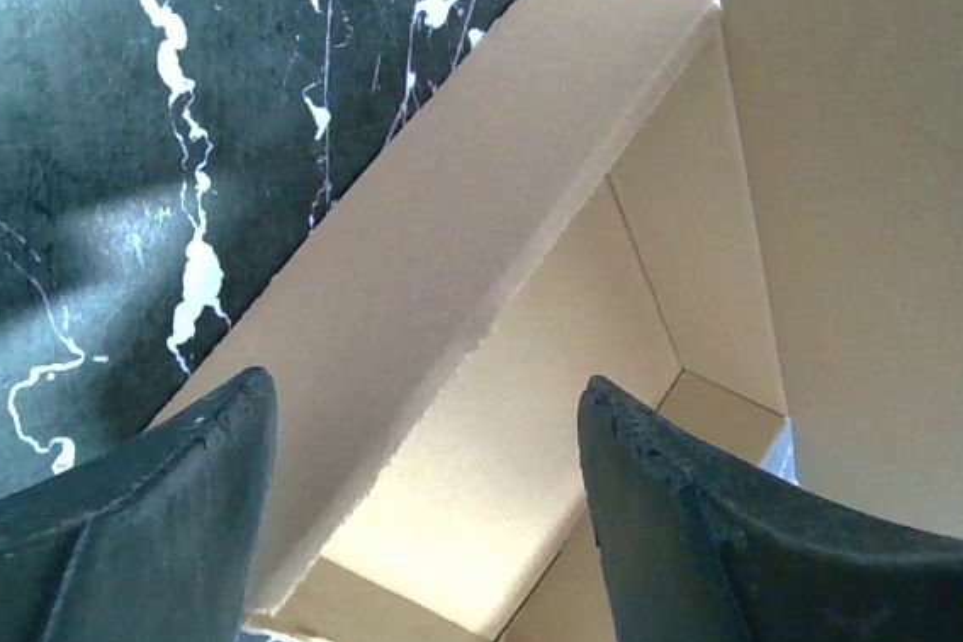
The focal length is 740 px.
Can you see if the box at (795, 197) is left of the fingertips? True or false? False.
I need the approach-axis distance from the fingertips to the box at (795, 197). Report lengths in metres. 0.072 meters.
